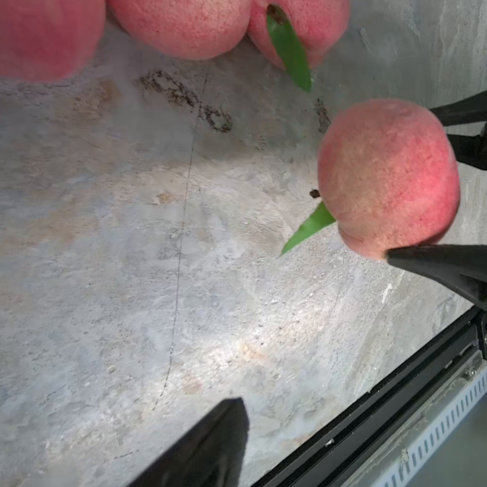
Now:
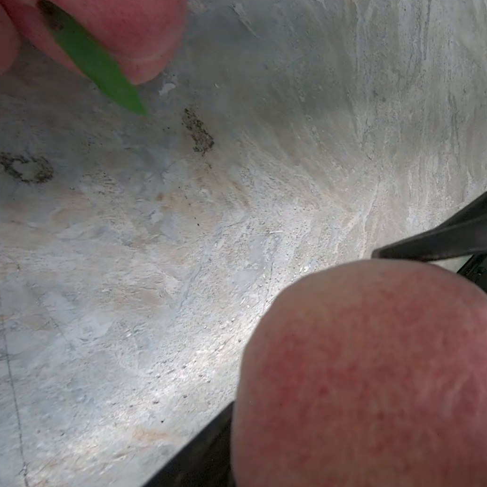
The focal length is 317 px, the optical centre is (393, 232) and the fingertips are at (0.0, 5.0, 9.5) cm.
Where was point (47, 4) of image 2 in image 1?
[273, 8]
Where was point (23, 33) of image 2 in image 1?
[250, 25]
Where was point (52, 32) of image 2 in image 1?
[270, 26]
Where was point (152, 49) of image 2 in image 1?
[324, 46]
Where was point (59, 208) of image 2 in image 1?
[230, 153]
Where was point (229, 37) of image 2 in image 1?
[353, 52]
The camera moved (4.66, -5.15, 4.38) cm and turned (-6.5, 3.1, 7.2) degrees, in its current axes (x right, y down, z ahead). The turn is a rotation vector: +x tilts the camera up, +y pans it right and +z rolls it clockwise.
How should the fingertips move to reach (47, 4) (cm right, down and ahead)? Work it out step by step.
In image 1: (273, 8)
Lens distortion: small
Corrected for the turn = (273, 8) rotated by (6.5, -3.1, -7.2) degrees = (208, -37)
Shift in x = 208 − 47 = 161 px
Pixels from centre = 208 − 393 = -185 px
Depth = (focal length × move right − pixels from centre × move ahead) ÷ shift = (317 × 4.66 − (-185) × 4.38) ÷ 161 = (1477.22 − (-810.3)) ÷ 161 = 2287.52 ÷ 161 = 14.2 cm
Right of the camera ≈ -15.5 cm
Down from the camera ≈ -9.6 cm
Offset = (right, down, depth) − fingertips = (-15.5, -9.6, 14.2) − (0.0, 5.0, 9.5) = (-15.5, -14.6, 4.7) cm
Between the fingers? no
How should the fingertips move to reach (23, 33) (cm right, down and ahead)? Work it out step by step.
In image 1: (250, 25)
Lens distortion: small
Corrected for the turn = (250, 25) rotated by (6.5, -3.1, -7.2) degrees = (185, -14)
Shift in x = 185 − 23 = 162 px
Pixels from centre = 185 − 393 = -208 px
Depth = (focal length × move right − pixels from centre × move ahead) ÷ shift = (317 × 4.66 − (-208) × 4.38) ÷ 162 = (1477.22 − (-911.04)) ÷ 162 = 2388.26 ÷ 162 = 14.7 cm
Right of the camera ≈ -17.2 cm
Down from the camera ≈ -8.7 cm
Offset = (right, down, depth) − fingertips = (-17.2, -8.7, 14.7) − (0.0, 5.0, 9.5) = (-17.2, -13.7, 5.2) cm
Between the fingers? no
